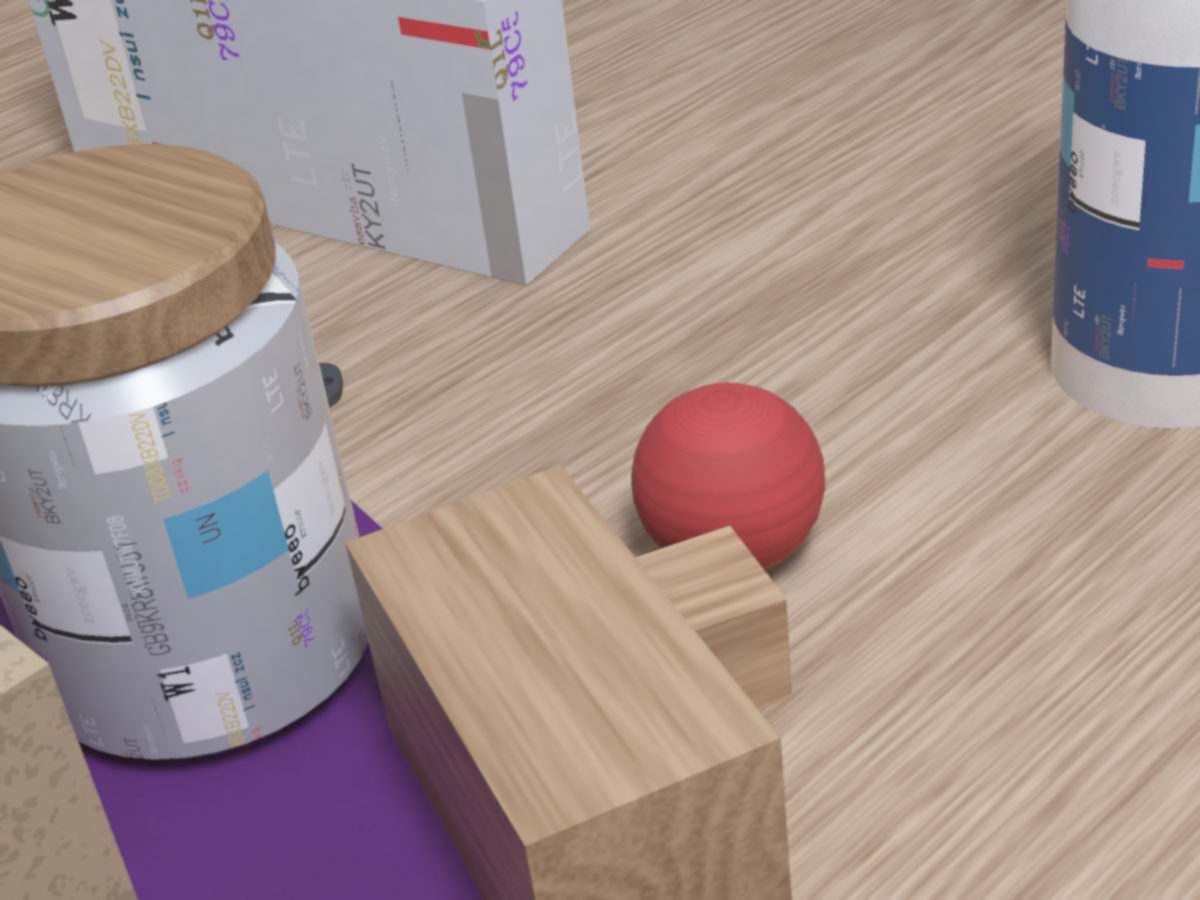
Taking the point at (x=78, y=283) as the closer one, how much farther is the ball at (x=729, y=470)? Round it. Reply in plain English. The additional distance from the camera to the ball at (x=729, y=470), beyond the point at (x=78, y=283), is 6cm.
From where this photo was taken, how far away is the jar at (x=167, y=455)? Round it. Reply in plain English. Looking through the camera, the jar at (x=167, y=455) is about 34cm away.
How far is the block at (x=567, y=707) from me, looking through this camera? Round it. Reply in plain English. The block at (x=567, y=707) is at a depth of 32cm.
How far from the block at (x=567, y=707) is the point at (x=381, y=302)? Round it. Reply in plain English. distance from the point at (x=381, y=302) to the block at (x=567, y=707) is roughly 24cm
